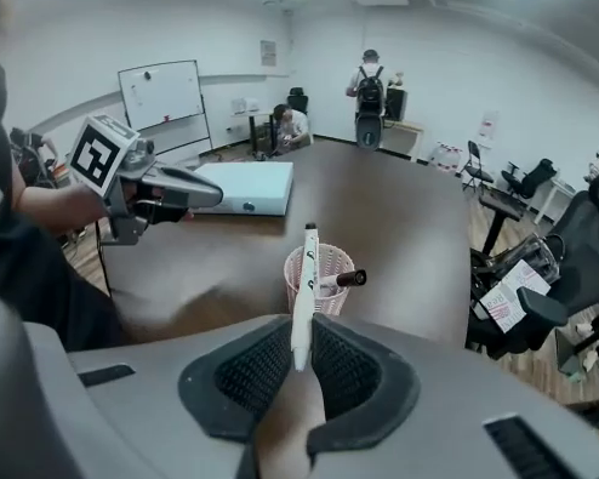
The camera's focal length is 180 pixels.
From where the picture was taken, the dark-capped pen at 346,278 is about 19.3 centimetres away.
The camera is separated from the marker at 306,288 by 13.4 centimetres.
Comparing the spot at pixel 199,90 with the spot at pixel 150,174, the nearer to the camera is the spot at pixel 150,174.
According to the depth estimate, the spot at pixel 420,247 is 38.0 centimetres from the camera.
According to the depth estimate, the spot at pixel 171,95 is 189.0 centimetres from the camera.
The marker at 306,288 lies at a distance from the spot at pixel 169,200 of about 19.4 centimetres.
